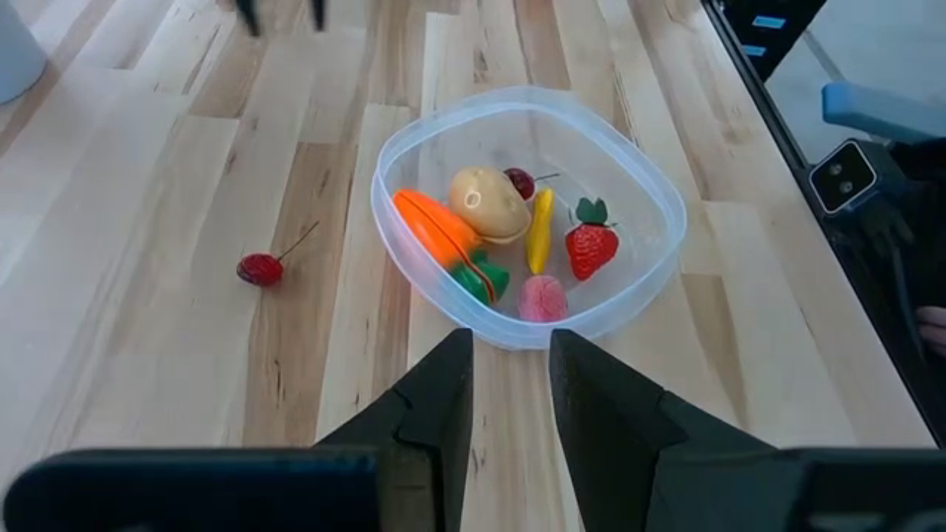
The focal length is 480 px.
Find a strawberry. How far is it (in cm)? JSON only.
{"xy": [593, 237], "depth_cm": 29.3}
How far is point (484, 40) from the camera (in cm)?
45.2
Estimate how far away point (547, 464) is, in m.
0.250
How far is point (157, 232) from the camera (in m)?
0.294
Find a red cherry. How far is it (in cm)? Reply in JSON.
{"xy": [260, 266], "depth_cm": 27.9}
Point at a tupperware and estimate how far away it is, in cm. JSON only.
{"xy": [518, 126], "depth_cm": 39.1}
